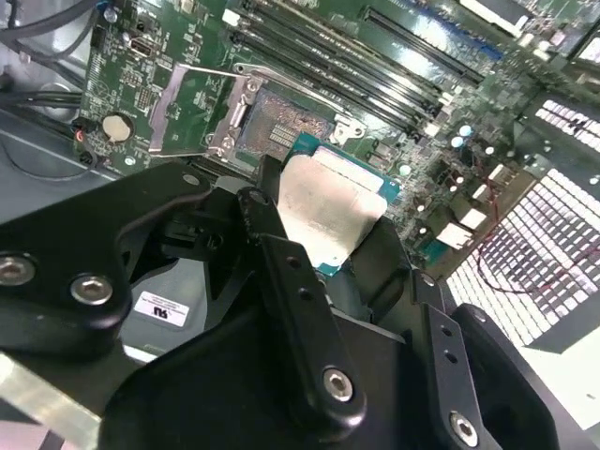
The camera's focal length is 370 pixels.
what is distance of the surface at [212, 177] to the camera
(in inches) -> Its depth is about 11.7 in.
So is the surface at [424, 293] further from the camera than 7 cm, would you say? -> Yes.
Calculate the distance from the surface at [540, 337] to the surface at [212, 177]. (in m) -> About 0.244 m.
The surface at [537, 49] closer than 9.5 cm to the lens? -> No.
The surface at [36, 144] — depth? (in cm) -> 28.3 cm or so.
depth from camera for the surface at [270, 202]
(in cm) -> 11.9 cm, roughly.
